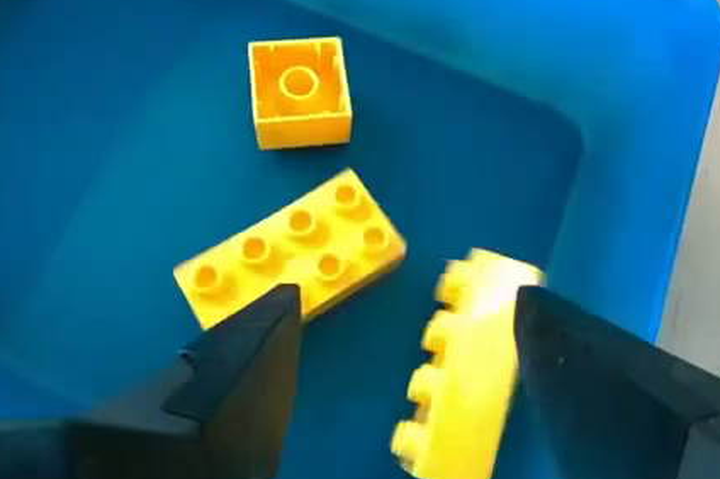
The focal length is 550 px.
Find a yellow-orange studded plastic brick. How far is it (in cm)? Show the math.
Pixel: (444, 444)
Edges: (430, 362), (514, 384)
Span in pixels = sqrt((514 - 430)**2 + (384 - 362)**2) = 87 px
Real span ~ 2.4 cm
Depth = focal length * real span / span in pixels = 550 * 2.4 / 87 = 15.2 cm
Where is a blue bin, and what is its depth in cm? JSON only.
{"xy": [45, 162], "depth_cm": 19.4}
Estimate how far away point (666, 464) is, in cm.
6.1
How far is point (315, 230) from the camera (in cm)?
16.6
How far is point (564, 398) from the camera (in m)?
0.084
